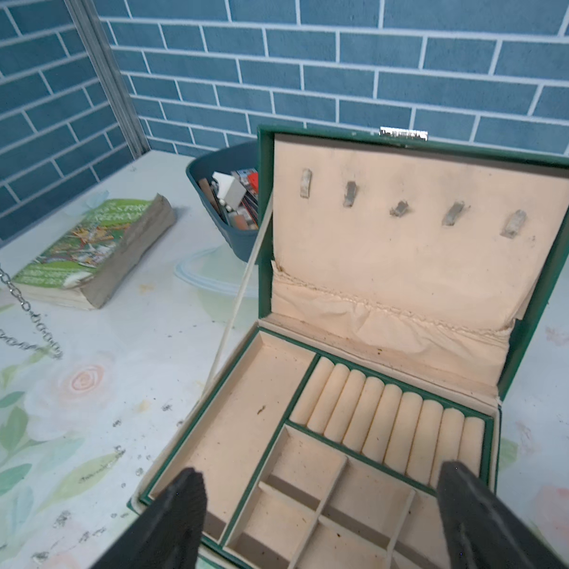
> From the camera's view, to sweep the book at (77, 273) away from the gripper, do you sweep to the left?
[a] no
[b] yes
b
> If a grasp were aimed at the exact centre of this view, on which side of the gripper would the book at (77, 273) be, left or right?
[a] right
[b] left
b
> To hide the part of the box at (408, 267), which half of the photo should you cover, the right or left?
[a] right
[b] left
a
